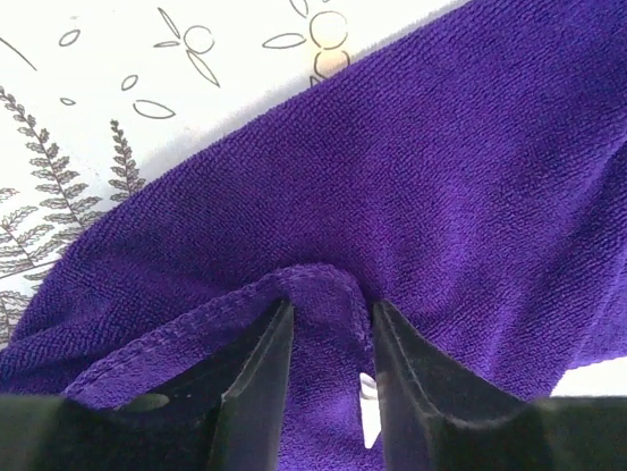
1. What's the distance to the spot at pixel <551, 159> from the camera position? (in centimetres) Answer in a sentence.
From the lens, the spot at pixel <551, 159> is about 12.8 centimeters away.
2. Between the spot at pixel <361, 212> and the spot at pixel <333, 446>, which is at greater depth? Answer in a sentence.
Of the spot at pixel <361, 212> and the spot at pixel <333, 446>, the one farther from the camera is the spot at pixel <333, 446>.
3. Tell me the distance between the spot at pixel <161, 182> and the spot at pixel <405, 188>. (in centimetres) Answer in a sentence.
The Euclidean distance from the spot at pixel <161, 182> to the spot at pixel <405, 188> measures 6.5 centimeters.
4. the depth at the spot at pixel <120, 294>? (in centimetres) Answer in a sentence.
The distance from the camera to the spot at pixel <120, 294> comes out to 13.8 centimeters.
5. What is the depth value of the spot at pixel <405, 188>? (in centimetres) Answer in a sentence.
The spot at pixel <405, 188> is at a depth of 13.3 centimeters.
6. What's the distance to the spot at pixel <161, 182> from the camera position? (in centimetres) Answer in a sentence.
The z-distance from the camera to the spot at pixel <161, 182> is 13.0 centimeters.
7. What's the as-the-crow-flies distance from the spot at pixel <551, 159> to the spot at pixel <120, 294>? (in centimetres) Answer in a sentence.
Between the spot at pixel <551, 159> and the spot at pixel <120, 294>, the distance is 12.4 centimeters.
8. depth of the spot at pixel <356, 278>
(in centimetres) Answer in a sentence.
The camera sees the spot at pixel <356, 278> at a depth of 14.3 centimeters.
